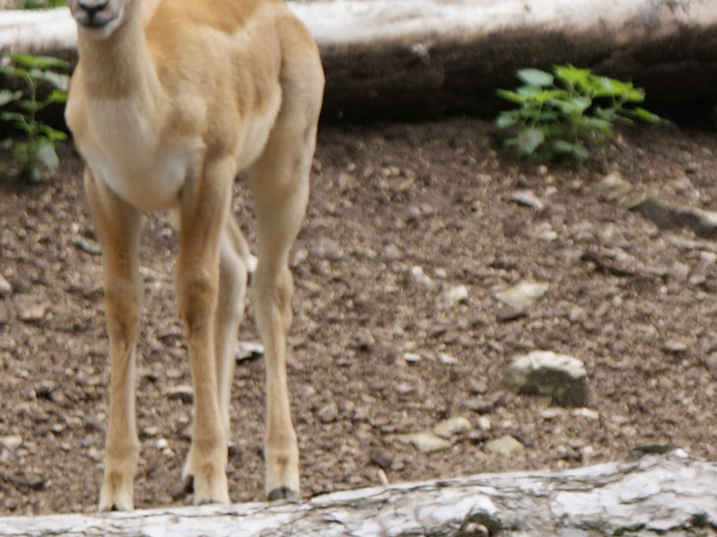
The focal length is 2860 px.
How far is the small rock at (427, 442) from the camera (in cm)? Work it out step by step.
Endpoints: (397, 436), (451, 446)
Real span ≈ 21.7 cm
Span in pixels = √((451 - 397)² + (446 - 436)²) = 55 px
Depth = focal length × real span / span in pixels = 2860 × 21.7 / 55 = 1128.4 cm
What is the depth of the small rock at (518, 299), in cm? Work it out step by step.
Endpoints: (502, 304), (549, 283)
Real span ≈ 23.8 cm
Span in pixels = √((549 - 502)² + (304 - 283)²) = 51 px
Depth = focal length × real span / span in pixels = 2860 × 23.8 / 51 = 1334.7 cm
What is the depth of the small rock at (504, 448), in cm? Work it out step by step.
Endpoints: (484, 447), (524, 447)
Real span ≈ 15.6 cm
Span in pixels = 524 - 484 = 40 px
Depth = focal length × real span / span in pixels = 2860 × 15.6 / 40 = 1115.4 cm
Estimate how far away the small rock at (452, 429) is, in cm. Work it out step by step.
Endpoints: (435, 434), (469, 420)
Real span ≈ 14.9 cm
Span in pixels = √((469 - 435)² + (434 - 420)²) = 37 px
Depth = focal length × real span / span in pixels = 2860 × 14.9 / 37 = 1151.7 cm
